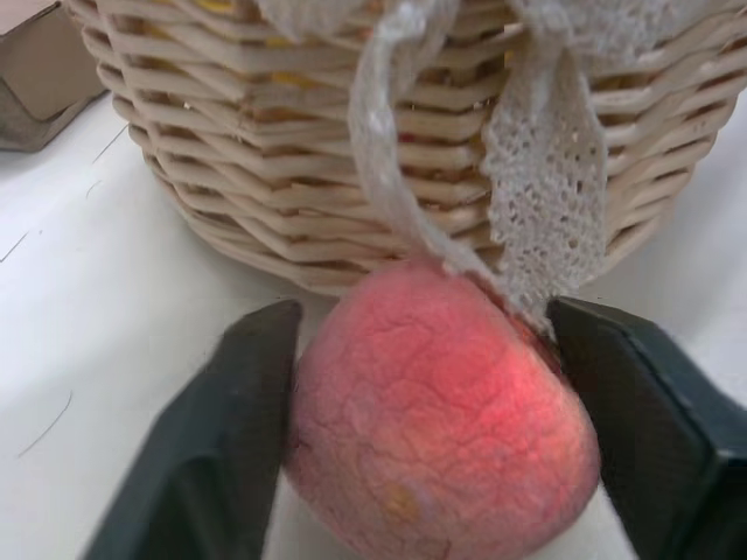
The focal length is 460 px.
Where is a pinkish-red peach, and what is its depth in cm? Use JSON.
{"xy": [441, 446], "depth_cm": 6.7}
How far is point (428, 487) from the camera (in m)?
0.067
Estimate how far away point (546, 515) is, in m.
0.067
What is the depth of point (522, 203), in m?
0.090
